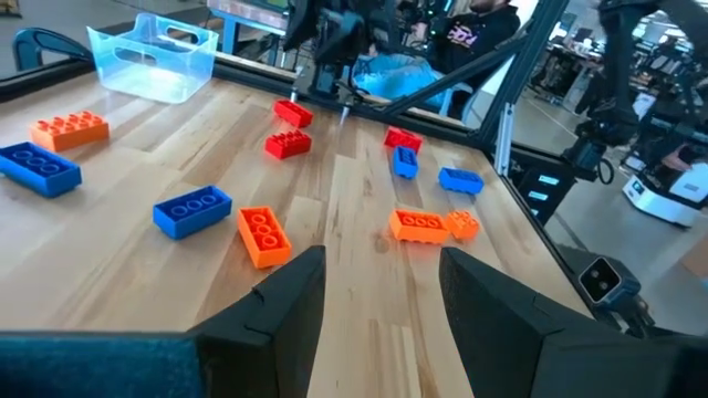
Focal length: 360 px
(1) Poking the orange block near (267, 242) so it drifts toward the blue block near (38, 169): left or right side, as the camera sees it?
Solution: right
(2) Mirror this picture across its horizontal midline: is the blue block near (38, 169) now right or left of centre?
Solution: left
